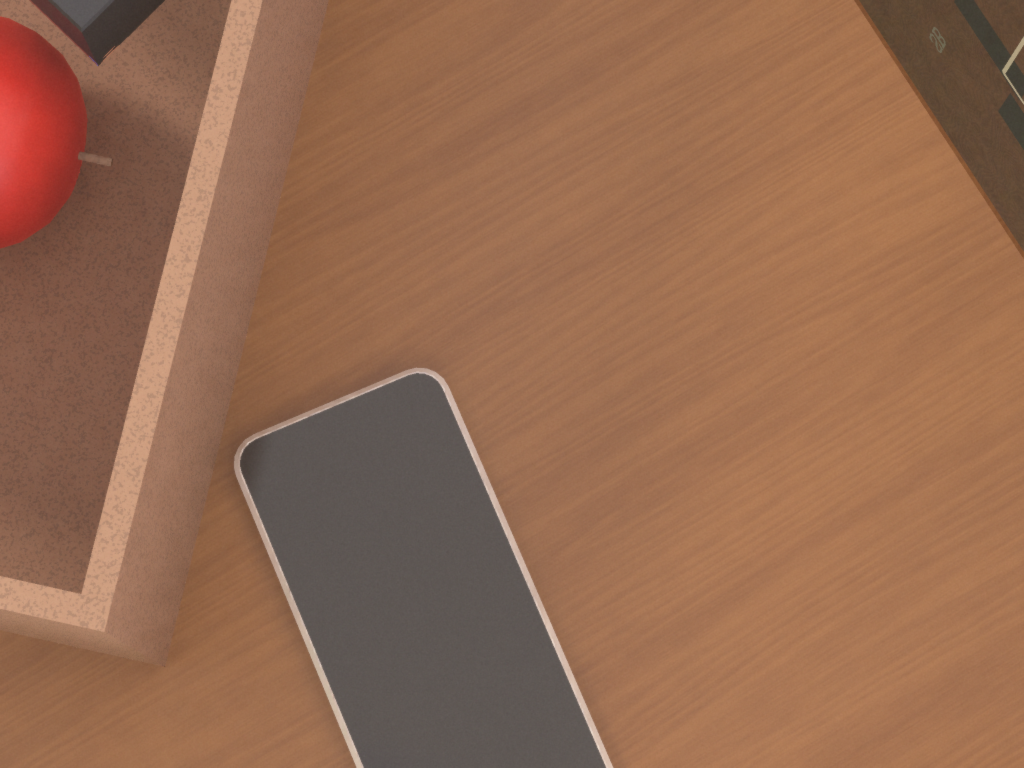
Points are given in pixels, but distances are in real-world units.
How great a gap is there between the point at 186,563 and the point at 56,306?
92mm

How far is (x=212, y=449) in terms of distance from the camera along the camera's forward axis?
772mm

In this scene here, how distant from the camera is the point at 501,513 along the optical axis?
773 millimetres

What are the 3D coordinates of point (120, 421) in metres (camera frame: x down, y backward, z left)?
(0.012, -0.782, 0.121)

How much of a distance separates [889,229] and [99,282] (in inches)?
9.79

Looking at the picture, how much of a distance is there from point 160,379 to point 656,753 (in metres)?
0.204

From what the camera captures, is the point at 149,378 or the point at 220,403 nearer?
the point at 149,378

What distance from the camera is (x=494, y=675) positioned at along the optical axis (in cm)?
76.3

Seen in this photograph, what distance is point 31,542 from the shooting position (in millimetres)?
775

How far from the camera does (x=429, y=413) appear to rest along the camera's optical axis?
0.778 meters

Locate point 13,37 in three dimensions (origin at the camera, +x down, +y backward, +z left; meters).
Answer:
(-0.102, -0.744, 0.147)

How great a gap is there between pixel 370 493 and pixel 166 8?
171mm

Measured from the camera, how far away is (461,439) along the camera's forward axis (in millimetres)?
776

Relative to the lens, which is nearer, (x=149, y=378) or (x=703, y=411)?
(x=149, y=378)

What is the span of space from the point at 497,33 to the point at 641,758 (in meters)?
0.234

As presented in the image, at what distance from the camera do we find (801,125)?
2.638ft

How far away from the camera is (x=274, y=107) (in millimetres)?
747

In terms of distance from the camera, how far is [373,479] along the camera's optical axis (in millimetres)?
774

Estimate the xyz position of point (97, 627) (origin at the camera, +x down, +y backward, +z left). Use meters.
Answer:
(0.063, -0.654, 0.107)

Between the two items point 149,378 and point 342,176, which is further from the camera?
point 342,176

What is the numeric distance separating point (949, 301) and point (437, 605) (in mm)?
187
